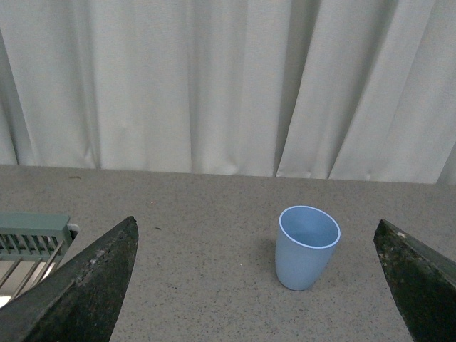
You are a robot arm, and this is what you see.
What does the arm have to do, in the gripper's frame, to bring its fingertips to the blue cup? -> The move is 8.5 centimetres to the right, 17.6 centimetres down and 17.1 centimetres forward.
